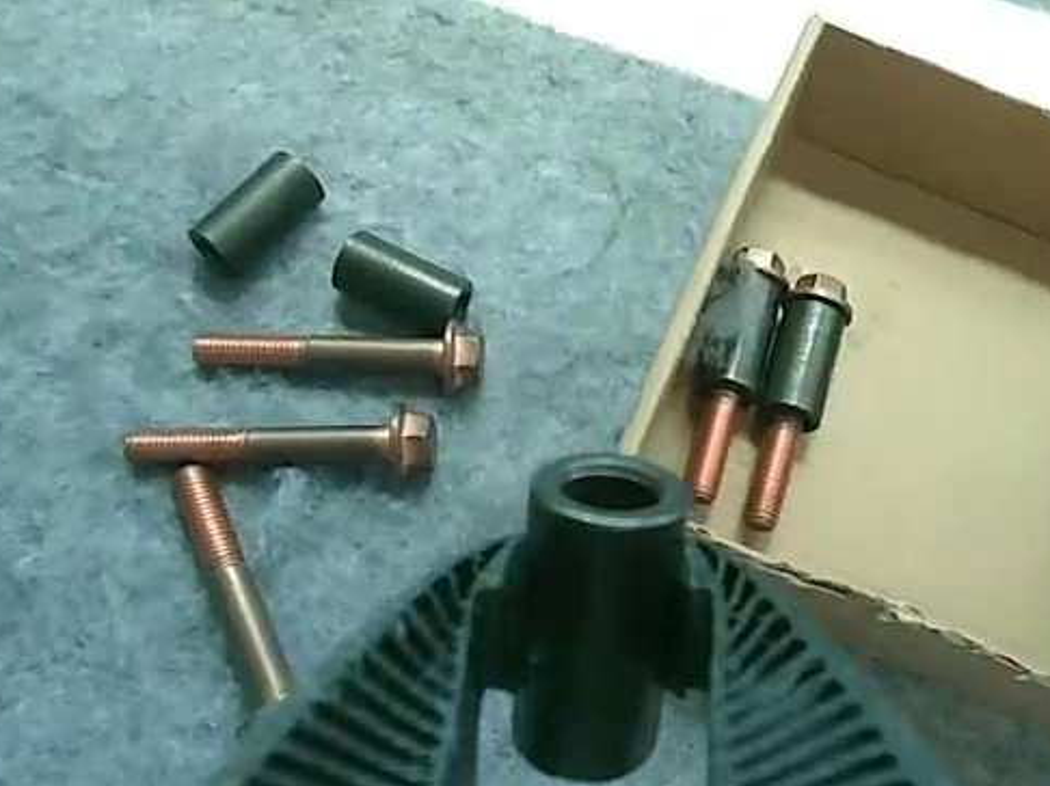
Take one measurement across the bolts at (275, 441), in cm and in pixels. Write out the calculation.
Real size ~ 7.5 cm
Opposite edges: (124, 441), (435, 441)
Size in pixels = 435 - 124 = 311 px
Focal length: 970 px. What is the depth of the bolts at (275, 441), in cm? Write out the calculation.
Depth = focal length * real size / size in pixels = 970 * 7.5 / 311 = 23.4 cm
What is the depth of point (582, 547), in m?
0.112
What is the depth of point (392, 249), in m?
0.261
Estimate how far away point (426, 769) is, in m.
0.087
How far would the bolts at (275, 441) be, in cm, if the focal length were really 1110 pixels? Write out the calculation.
Depth = focal length * real size / size in pixels = 1110 * 7.5 / 311 = 26.8 cm
